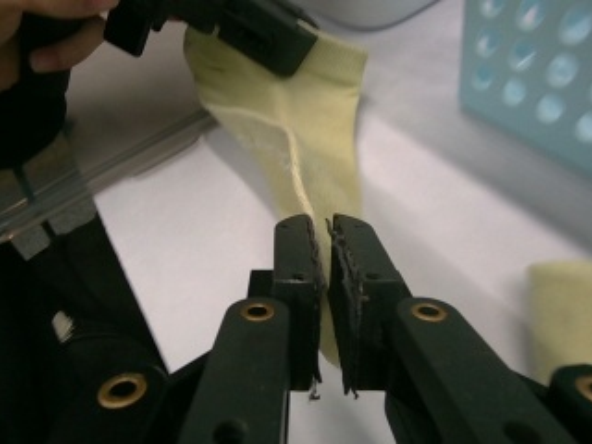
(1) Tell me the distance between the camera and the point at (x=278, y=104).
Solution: 187 mm.
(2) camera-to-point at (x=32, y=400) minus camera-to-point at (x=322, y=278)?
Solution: 134 mm.
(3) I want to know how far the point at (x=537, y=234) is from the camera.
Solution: 141 mm.
